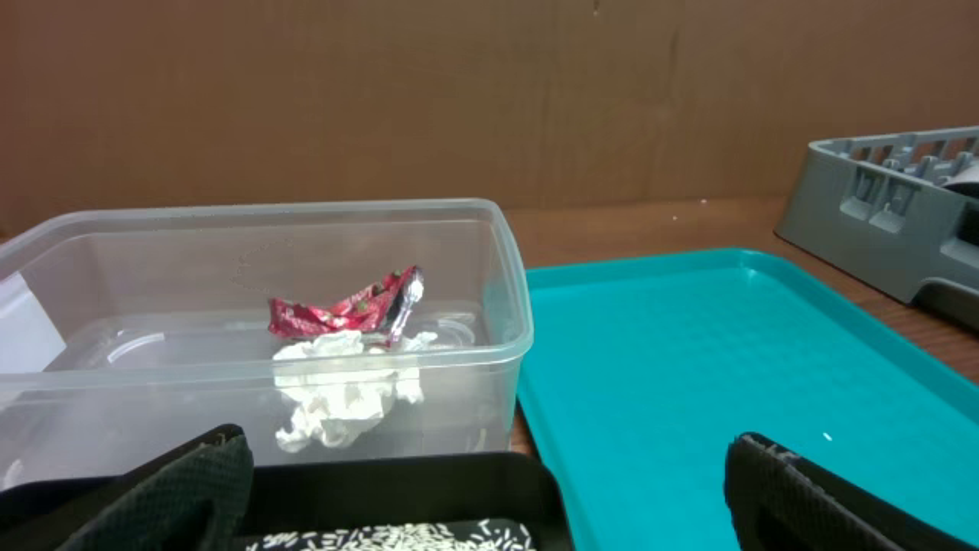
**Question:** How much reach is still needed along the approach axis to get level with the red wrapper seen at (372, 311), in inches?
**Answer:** Roughly 8.3 in.

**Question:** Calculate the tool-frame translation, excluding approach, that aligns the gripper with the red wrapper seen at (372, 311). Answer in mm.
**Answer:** The gripper should go 78 mm left and 91 mm down.

